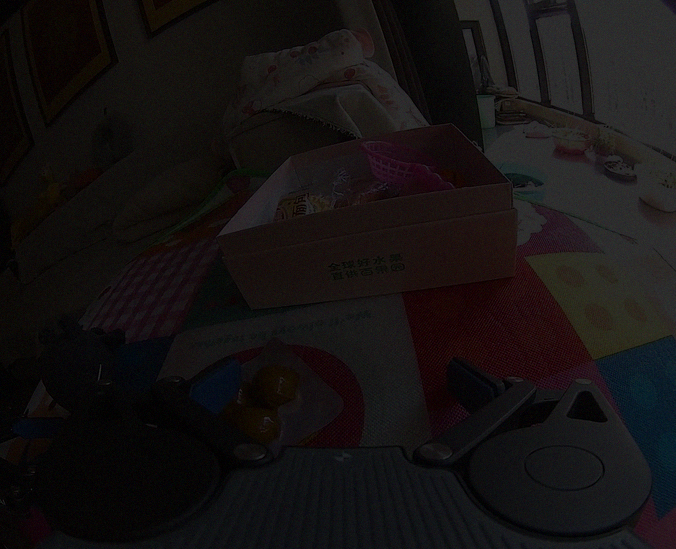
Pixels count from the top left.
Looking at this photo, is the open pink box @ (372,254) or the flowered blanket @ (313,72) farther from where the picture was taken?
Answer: The flowered blanket
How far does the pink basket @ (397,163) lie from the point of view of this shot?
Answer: 10.3 in
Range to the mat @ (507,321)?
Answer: 6.5 in
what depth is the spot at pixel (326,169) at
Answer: 14.2 in
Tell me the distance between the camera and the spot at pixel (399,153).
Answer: 12.6 in
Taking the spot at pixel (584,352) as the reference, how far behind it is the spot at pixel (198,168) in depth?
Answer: 22.5 in
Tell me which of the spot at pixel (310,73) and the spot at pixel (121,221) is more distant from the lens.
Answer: The spot at pixel (121,221)
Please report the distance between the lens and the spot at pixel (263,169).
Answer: 19.2 in
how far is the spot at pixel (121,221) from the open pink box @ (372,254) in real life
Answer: 35.0 in
